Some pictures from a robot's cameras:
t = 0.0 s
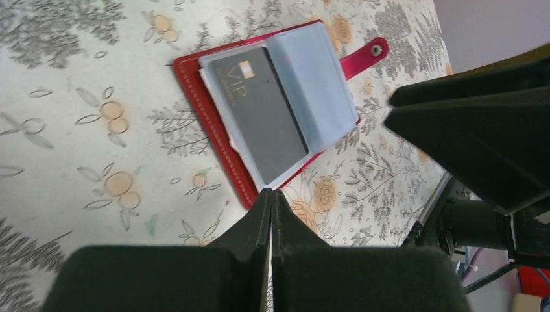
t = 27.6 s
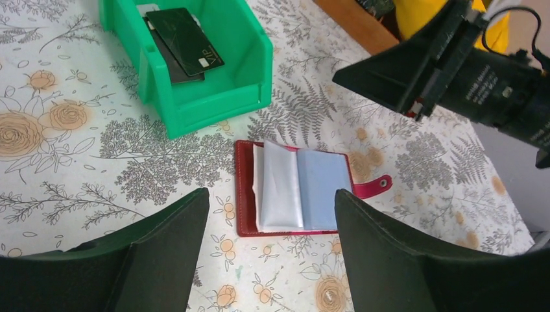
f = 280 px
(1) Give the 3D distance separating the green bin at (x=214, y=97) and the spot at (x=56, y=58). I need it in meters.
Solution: 0.152 m
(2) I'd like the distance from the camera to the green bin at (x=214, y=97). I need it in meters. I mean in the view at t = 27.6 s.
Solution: 0.258 m
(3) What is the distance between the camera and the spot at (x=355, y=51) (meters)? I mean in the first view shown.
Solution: 0.298 m
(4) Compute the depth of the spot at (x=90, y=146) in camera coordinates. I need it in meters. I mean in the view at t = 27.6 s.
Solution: 0.243 m
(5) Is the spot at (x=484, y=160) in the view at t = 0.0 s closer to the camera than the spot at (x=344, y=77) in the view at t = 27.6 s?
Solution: yes
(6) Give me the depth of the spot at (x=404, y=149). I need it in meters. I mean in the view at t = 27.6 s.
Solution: 0.448 m
